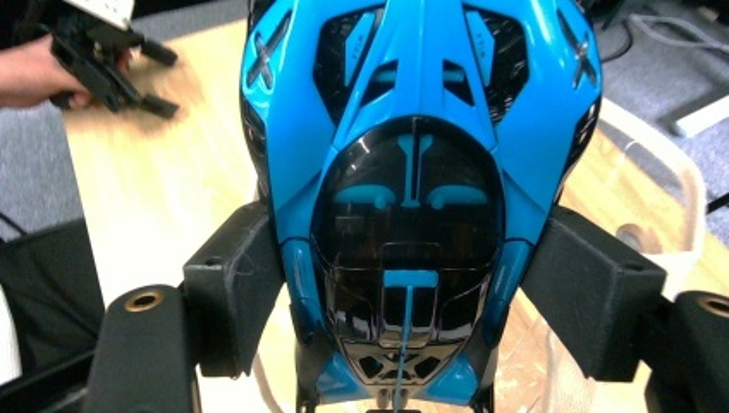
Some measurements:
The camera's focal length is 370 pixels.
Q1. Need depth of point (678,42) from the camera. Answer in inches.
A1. about 55.6 inches

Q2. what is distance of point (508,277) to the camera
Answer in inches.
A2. about 3.3 inches

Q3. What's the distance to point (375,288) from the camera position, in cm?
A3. about 7.8 centimetres

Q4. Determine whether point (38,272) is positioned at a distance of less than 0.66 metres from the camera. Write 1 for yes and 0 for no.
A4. 1

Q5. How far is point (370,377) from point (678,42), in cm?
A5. about 190.6 centimetres

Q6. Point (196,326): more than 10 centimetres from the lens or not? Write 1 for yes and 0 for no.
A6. 0

